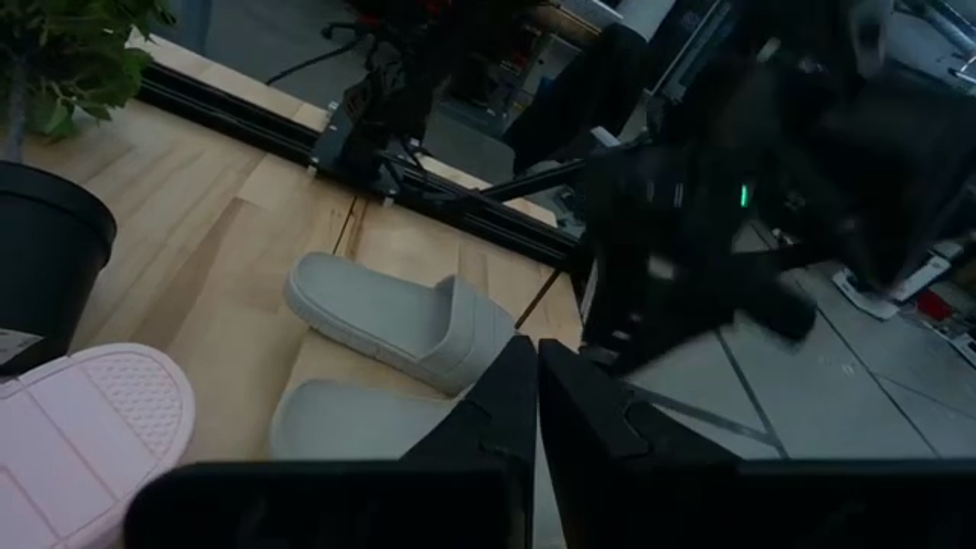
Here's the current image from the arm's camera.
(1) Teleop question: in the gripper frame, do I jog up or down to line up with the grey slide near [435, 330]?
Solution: Down
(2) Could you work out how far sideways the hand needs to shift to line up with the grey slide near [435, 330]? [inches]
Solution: Left 2.4 inches
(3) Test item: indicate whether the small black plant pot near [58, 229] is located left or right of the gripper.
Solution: Left
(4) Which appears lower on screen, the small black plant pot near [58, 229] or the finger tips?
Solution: The finger tips
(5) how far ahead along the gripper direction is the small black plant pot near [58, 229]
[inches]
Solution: 8.3 inches
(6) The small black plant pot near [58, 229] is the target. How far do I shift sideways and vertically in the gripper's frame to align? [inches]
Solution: Left 11.5 inches and down 0.9 inches
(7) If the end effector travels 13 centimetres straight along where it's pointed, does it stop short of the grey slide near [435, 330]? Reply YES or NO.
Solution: YES
